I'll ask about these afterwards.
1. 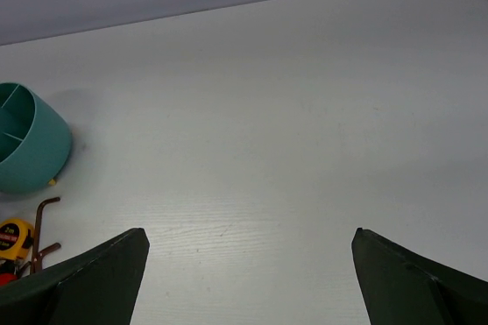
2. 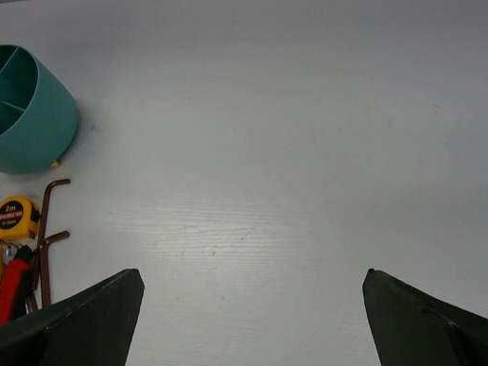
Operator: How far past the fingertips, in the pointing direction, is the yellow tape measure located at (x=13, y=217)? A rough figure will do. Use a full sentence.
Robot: The forward offset of the yellow tape measure located at (x=13, y=217) from the gripper's fingertips along the gripper's axis is 228 mm.
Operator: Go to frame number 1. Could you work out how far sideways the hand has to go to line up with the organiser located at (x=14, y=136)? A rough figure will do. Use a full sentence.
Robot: The arm's lateral step to align the jaws with the organiser located at (x=14, y=136) is 308 mm to the left.
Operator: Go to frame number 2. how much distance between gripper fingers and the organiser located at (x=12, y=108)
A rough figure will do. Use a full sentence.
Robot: Measured from the fingertips, the organiser located at (x=12, y=108) is 429 mm away.
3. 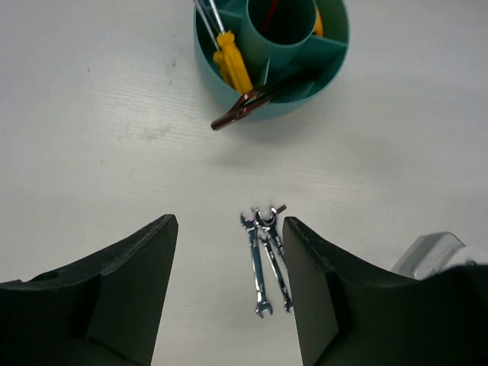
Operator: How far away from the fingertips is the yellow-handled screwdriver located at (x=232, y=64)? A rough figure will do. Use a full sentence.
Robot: The gap from the gripper tips to the yellow-handled screwdriver located at (x=232, y=64) is around 184 mm.
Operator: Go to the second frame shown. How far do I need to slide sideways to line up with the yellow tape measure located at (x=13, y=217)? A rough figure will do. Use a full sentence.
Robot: The lateral offset of the yellow tape measure located at (x=13, y=217) from the gripper fingertips is 299 mm to the left.
